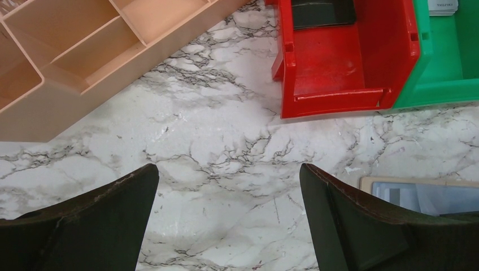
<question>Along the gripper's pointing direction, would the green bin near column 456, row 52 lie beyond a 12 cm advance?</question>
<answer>Yes</answer>
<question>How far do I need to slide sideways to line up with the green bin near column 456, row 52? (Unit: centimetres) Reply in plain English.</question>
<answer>It's 26.9 cm to the right.</answer>
